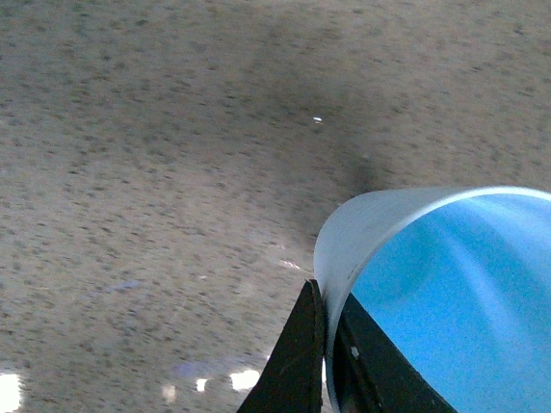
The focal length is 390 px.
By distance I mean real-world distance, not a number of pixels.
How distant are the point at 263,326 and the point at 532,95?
18.8 centimetres

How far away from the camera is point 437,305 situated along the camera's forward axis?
0.148 meters

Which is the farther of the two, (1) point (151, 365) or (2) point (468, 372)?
(1) point (151, 365)

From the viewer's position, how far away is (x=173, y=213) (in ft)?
0.578

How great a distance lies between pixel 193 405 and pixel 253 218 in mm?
96

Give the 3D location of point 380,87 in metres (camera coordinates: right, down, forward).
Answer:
(0.051, -0.059, 0.188)

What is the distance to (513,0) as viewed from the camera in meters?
0.198

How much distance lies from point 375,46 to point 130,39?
4.44 inches

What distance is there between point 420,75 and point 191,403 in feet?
0.647

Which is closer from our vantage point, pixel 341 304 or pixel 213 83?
pixel 341 304

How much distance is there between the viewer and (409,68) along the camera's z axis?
190 millimetres

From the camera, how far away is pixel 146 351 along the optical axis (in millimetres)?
179

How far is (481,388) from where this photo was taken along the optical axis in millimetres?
114

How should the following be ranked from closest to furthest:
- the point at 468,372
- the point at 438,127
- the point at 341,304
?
the point at 341,304
the point at 468,372
the point at 438,127

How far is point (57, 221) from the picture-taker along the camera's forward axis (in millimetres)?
168

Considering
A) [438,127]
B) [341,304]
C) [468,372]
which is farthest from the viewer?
[438,127]

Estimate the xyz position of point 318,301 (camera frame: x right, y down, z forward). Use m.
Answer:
(0.010, 0.022, 0.088)

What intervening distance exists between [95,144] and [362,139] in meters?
0.122

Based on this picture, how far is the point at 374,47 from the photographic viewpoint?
0.613ft

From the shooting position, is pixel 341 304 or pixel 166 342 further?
pixel 166 342

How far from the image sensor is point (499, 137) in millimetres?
202

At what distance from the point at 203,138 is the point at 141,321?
89 mm

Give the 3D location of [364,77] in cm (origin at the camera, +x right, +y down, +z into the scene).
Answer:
(4.3, -6.3, 18.7)
